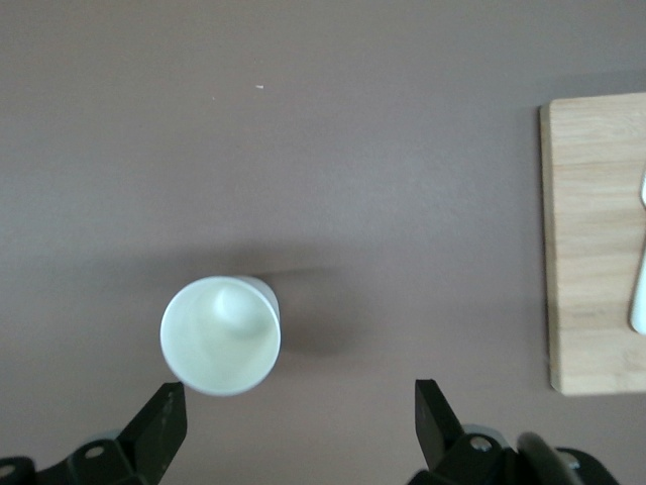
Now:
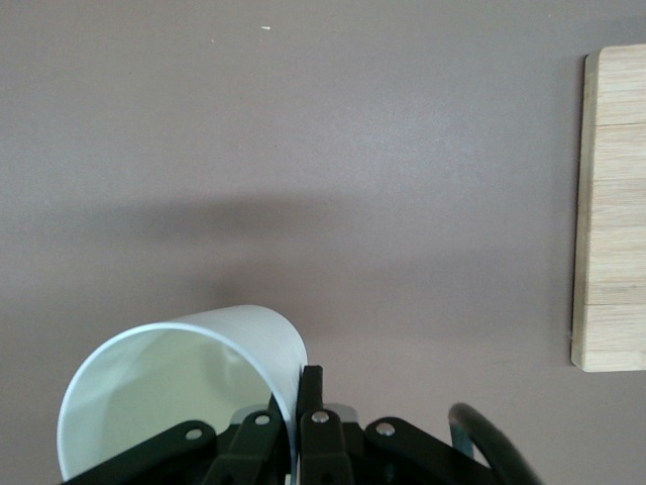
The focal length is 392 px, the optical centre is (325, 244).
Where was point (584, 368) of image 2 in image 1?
[563, 391]
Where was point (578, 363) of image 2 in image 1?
[557, 386]
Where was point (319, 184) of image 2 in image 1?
[308, 221]
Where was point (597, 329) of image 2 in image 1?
[571, 353]
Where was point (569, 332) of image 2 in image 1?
[547, 357]
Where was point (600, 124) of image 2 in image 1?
[556, 165]
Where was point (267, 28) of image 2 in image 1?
[261, 87]
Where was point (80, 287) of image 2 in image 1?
[85, 320]
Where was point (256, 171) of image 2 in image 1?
[251, 210]
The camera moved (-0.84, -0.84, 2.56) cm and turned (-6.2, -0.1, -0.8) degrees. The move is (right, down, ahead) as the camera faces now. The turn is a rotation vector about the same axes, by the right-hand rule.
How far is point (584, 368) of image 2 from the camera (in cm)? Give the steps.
In image 1: (563, 391)
Lens distortion: small
Without the rotation = (563, 391) rotated by (6.2, 0.1, 0.8) degrees = (554, 348)
Shift in x = 554 - 584 = -30 px
Pixels from centre = 554 - 325 = 229 px
Depth = (focal length · move right - pixels from centre · move ahead) / shift = (392 · (-0.84) - 229 · 2.56) / (-30) = (-329.28 - 586.24) / (-30) = -915.52 / (-30) = 30.5 cm
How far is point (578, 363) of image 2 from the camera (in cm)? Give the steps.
In image 1: (557, 386)
Lens distortion: small
Without the rotation = (557, 386) rotated by (6.2, 0.1, 0.8) degrees = (549, 343)
Shift in x = 549 - 578 = -29 px
Pixels from centre = 549 - 325 = 224 px
Depth = (focal length · move right - pixels from centre · move ahead) / shift = (392 · (-0.84) - 224 · 2.56) / (-29) = (-329.28 - 573.44) / (-29) = -902.72 / (-29) = 31.1 cm
